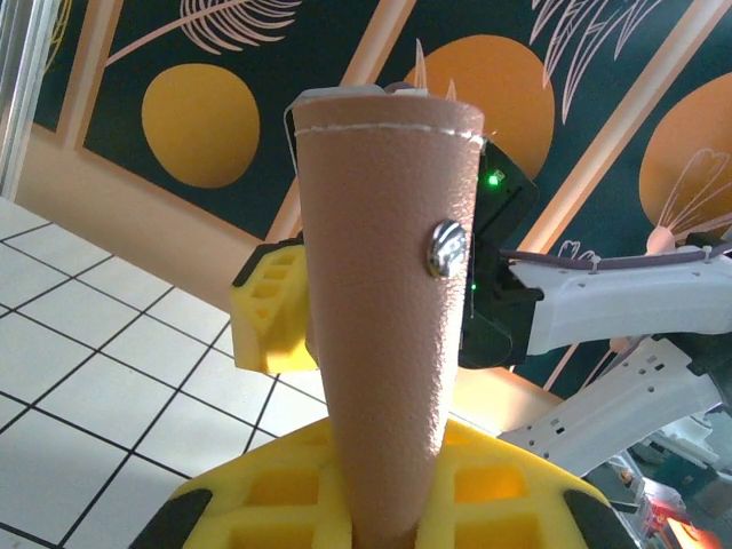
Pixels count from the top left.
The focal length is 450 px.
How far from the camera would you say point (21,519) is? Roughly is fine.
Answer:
34 cm.
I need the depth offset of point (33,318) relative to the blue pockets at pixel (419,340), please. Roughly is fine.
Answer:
I can't tell, because I don't see any blue pockets.
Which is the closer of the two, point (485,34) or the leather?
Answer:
The leather.
